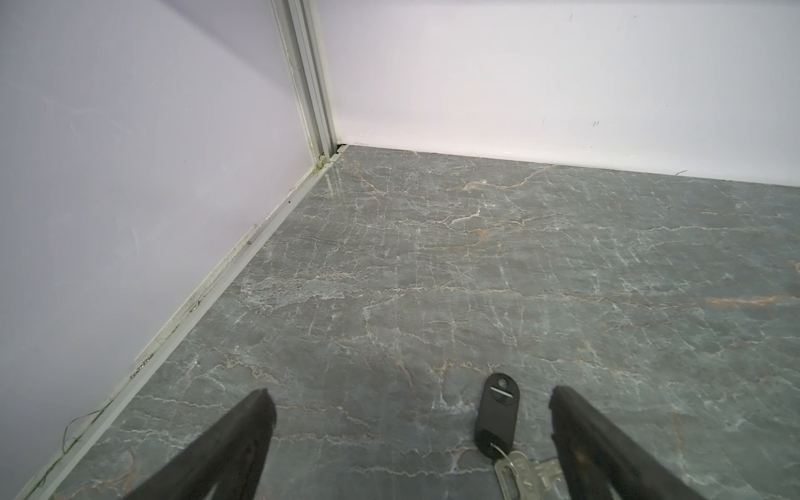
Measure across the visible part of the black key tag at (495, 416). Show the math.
Real span ≈ 2.4 cm
Opposite edges: (477, 413), (516, 420)
Span in the image = √((516 - 477)² + (420 - 413)²) = 40 px
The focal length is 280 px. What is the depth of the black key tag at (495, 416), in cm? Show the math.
Distance = focal length · real span / span in the image = 280 · 2.4 / 40 = 16.8 cm
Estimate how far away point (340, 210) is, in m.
0.33
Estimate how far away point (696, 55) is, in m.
0.31
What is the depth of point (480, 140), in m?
0.41
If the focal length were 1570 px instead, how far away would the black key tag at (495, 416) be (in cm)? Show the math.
Distance = focal length · real span / span in the image = 1570 · 2.4 / 40 = 94.2 cm
